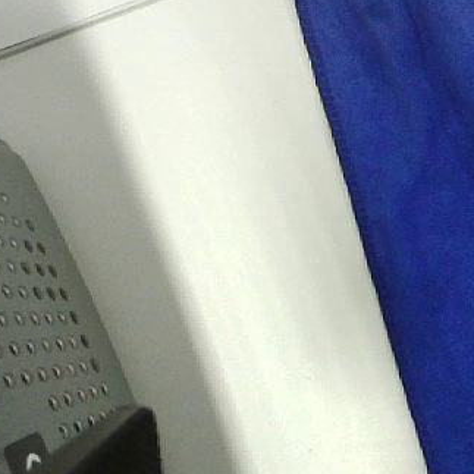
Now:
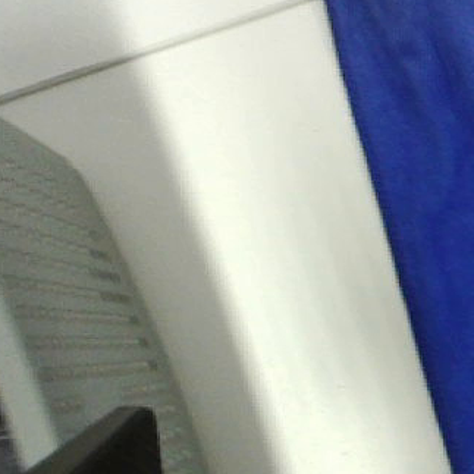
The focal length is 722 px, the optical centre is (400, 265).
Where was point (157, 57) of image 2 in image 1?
[106, 26]
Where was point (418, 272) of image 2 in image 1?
[389, 251]
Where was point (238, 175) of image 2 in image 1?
[194, 150]
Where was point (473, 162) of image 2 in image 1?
[446, 130]
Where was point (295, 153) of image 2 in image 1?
[255, 125]
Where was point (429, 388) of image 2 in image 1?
[402, 375]
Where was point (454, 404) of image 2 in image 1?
[429, 391]
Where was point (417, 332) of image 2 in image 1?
[389, 315]
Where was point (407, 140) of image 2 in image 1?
[374, 108]
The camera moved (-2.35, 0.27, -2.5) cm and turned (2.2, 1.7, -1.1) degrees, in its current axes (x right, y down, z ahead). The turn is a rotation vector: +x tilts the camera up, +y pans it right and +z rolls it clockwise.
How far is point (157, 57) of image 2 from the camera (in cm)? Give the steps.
In image 1: (106, 26)
Lens distortion: small
Without the rotation = (106, 26) rotated by (-2.2, -1.7, 1.1) degrees = (89, 48)
Parallax in x = 89 - 157 = -68 px
Pixels from centre = 89 - 400 = -311 px
Depth = (focal length * move right - pixels from centre * move ahead) / parallax = (722 * (-2.35) - (-311) * (-2.5)) / (-68) = (-1696.7 - 777.5) / (-68) = -2474.2 / (-68) = 36.4 cm
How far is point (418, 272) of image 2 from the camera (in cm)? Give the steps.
In image 1: (389, 251)
Lens distortion: small
Without the rotation = (389, 251) rotated by (-2.2, -1.7, 1.1) degrees = (368, 278)
Parallax in x = 368 - 418 = -50 px
Pixels from centre = 368 - 400 = -32 px
Depth = (focal length * move right - pixels from centre * move ahead) / parallax = (722 * (-2.35) - (-32) * (-2.5)) / (-50) = (-1696.7 - 80) / (-50) = -1776.7 / (-50) = 35.5 cm
